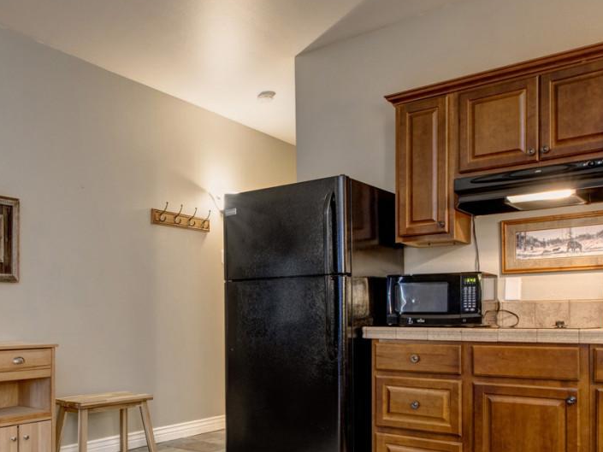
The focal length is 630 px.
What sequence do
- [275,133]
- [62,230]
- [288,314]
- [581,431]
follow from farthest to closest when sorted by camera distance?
[275,133] → [62,230] → [288,314] → [581,431]

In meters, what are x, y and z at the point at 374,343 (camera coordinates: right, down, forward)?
(0.36, 0.63, 3.40)

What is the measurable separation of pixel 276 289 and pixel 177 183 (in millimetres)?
2082

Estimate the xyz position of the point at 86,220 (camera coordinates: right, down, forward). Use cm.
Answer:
(-158, -4, 447)

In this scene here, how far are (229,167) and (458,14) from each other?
2.46 m

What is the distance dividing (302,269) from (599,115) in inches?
60.1

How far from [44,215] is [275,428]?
213 centimetres

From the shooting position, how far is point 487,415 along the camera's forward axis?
10.1 feet

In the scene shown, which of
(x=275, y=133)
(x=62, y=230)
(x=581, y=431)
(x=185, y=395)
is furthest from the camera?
(x=275, y=133)

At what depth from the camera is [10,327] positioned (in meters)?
3.82

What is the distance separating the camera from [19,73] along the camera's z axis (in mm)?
4110

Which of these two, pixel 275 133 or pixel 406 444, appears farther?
pixel 275 133

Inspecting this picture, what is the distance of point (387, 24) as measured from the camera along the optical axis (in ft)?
14.4

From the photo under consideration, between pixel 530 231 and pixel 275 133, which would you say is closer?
pixel 530 231

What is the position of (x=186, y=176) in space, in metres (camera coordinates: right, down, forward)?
(-1.01, -0.41, 5.44)

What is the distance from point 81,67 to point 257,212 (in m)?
1.90

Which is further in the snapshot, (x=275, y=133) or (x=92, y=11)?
(x=275, y=133)

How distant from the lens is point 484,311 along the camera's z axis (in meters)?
3.72

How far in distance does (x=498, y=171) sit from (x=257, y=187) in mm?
3211

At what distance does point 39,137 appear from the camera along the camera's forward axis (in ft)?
13.8

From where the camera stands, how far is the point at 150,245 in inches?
197

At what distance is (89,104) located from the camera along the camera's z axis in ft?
15.1

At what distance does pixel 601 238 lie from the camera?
3.55 m
